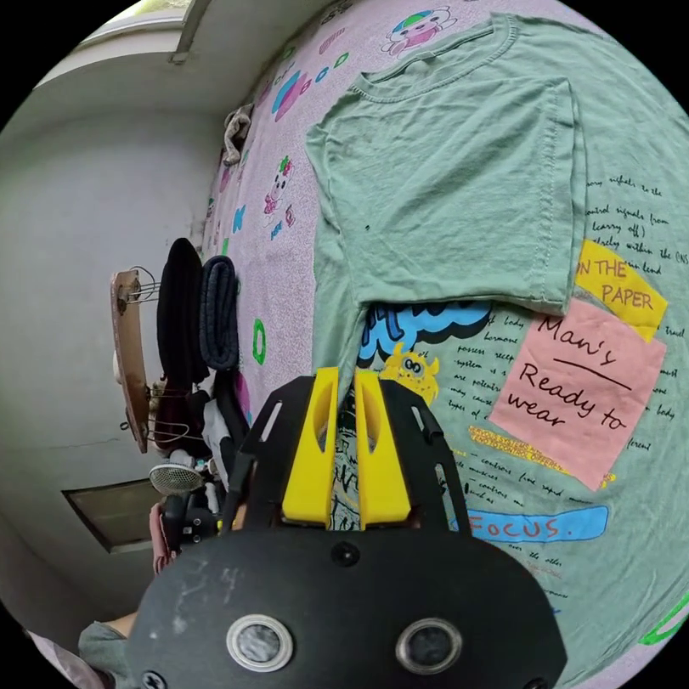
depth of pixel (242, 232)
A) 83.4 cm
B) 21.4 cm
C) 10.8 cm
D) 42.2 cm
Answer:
A
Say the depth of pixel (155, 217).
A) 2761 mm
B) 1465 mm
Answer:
B
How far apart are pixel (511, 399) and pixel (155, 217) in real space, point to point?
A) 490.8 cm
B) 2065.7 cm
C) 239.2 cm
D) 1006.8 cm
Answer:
C
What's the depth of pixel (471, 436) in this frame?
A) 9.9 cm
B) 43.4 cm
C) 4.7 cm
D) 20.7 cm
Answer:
D
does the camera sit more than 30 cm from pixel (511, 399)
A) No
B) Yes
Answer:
A
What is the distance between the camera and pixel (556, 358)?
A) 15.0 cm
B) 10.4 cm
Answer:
A
